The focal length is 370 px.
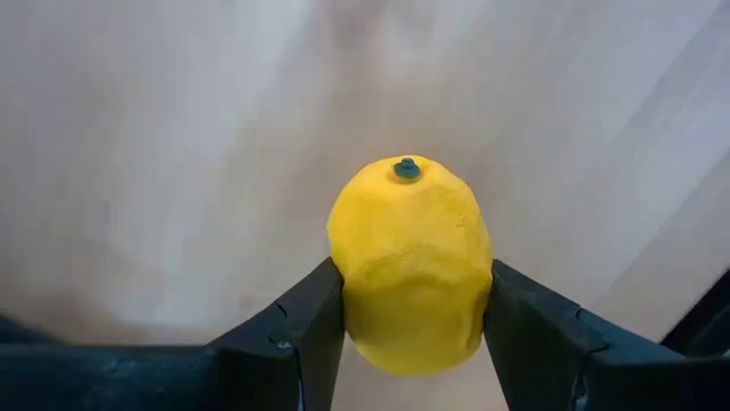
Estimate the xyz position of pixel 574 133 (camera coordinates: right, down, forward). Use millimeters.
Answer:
(91, -34, 163)

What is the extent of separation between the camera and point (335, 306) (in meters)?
0.09

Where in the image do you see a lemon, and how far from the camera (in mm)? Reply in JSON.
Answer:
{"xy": [412, 265], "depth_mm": 83}

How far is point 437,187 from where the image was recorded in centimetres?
8.9

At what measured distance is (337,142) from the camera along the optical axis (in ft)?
0.53

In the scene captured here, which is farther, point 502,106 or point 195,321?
point 195,321

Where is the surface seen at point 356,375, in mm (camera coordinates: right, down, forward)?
(-6, 90, 200)

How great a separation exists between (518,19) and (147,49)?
0.15 meters

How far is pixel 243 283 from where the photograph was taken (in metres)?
0.18

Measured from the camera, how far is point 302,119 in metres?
0.16

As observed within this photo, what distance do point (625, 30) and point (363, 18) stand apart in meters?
0.11

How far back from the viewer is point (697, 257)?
0.18 m

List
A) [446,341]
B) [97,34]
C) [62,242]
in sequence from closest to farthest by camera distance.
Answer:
[446,341]
[97,34]
[62,242]

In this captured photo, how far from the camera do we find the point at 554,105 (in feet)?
0.52

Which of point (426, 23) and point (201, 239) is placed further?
point (201, 239)

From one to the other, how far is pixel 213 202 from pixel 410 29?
114 millimetres

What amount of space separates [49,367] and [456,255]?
0.233 feet

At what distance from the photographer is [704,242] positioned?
0.18 metres
